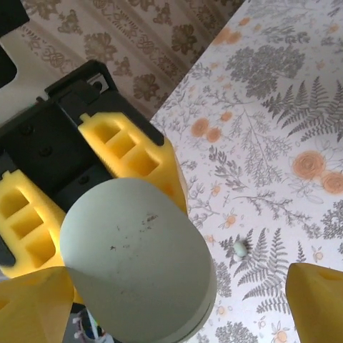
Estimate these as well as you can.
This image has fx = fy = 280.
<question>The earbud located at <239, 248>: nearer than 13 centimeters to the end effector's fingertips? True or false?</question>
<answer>false</answer>
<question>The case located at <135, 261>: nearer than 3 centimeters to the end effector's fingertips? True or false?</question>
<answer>true</answer>
